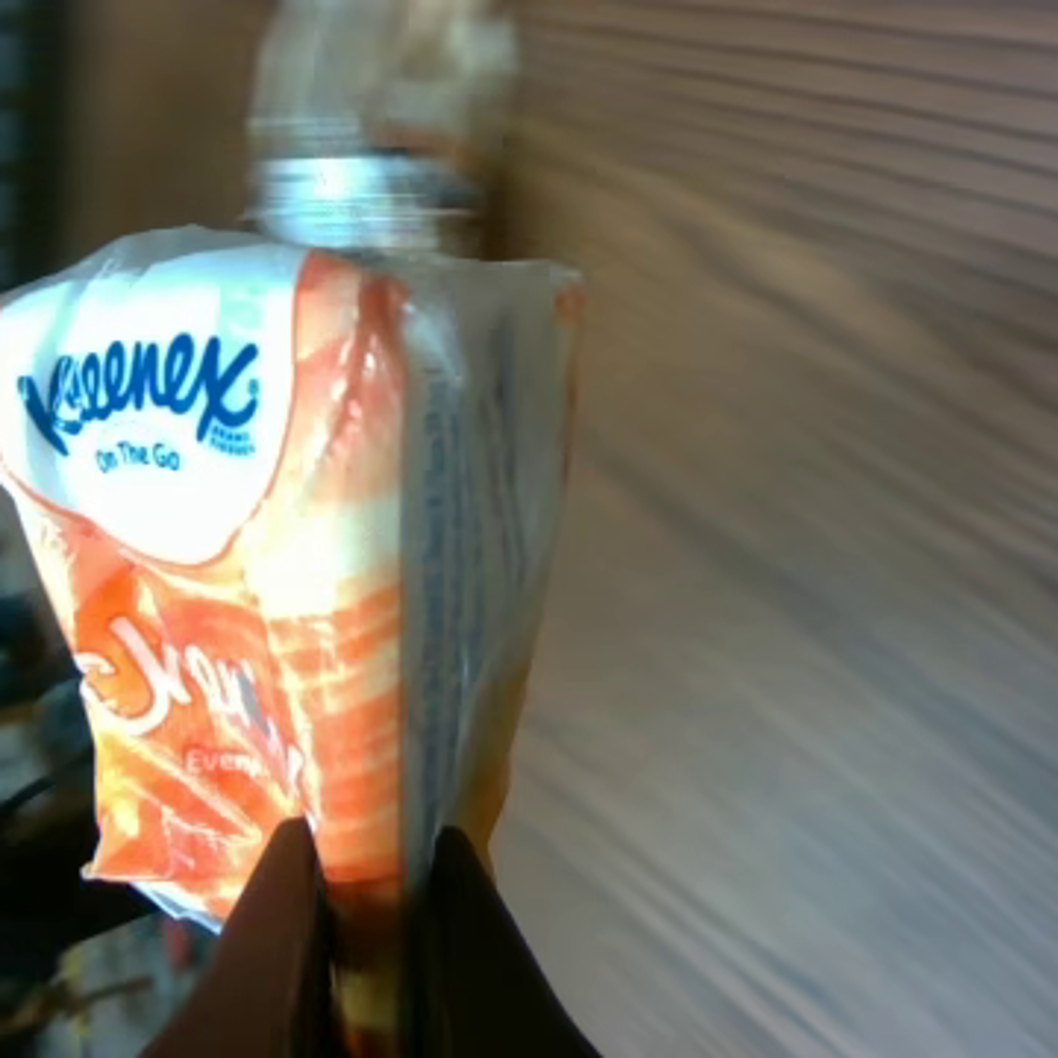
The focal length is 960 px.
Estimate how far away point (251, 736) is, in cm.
9.7
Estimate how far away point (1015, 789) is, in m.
0.206
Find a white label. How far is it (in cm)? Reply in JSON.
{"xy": [136, 383], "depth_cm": 8.1}
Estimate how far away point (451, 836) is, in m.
0.085
